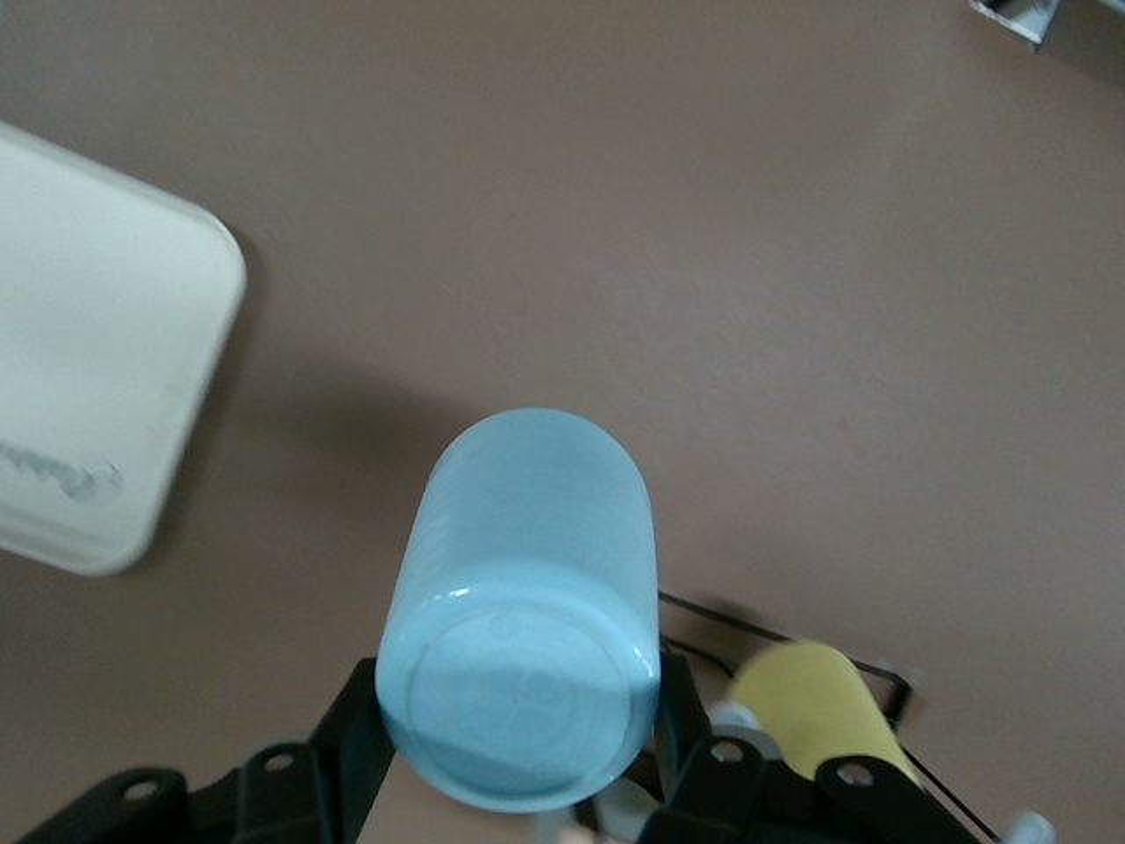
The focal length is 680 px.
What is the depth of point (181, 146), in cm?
37.9
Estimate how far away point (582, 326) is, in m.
0.41
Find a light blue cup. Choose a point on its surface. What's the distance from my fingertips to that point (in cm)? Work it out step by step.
Where the fingertips would meet: pixel (525, 687), depth ≈ 16.4 cm
Light blue cup: pixel (517, 667), depth ≈ 13.1 cm
Forward = object depth − fingertip depth = 13.1 − 16.4 = -3.3 cm
Right of the fingertips ≈ 0.1 cm
Down from the fingertips ≈ -1.6 cm
Distance = √(forward² + right² + down²) = √((-3.3)² + 0.1² + (-1.6)²) = 3.7 cm
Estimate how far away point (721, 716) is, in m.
0.33
